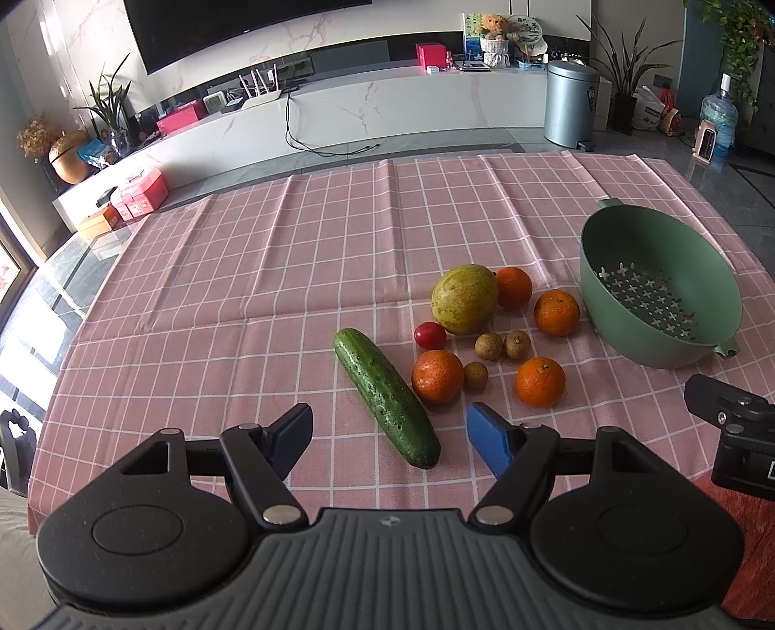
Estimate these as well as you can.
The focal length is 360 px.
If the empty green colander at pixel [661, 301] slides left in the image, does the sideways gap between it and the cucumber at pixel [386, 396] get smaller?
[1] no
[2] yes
[2]
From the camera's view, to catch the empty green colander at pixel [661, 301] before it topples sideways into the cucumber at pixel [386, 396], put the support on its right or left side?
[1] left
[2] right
[1]
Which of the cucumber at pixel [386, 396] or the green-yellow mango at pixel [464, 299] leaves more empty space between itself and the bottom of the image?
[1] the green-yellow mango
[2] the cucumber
[1]
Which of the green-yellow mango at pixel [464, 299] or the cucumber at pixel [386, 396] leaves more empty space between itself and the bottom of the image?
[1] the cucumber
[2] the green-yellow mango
[2]
